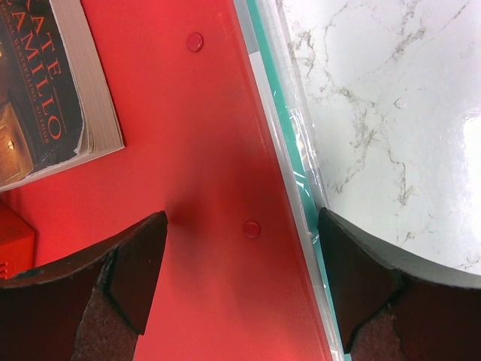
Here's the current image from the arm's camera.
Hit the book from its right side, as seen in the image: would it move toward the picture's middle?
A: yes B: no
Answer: B
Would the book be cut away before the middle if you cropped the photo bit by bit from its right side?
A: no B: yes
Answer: A
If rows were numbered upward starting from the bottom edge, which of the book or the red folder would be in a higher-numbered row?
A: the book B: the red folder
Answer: A
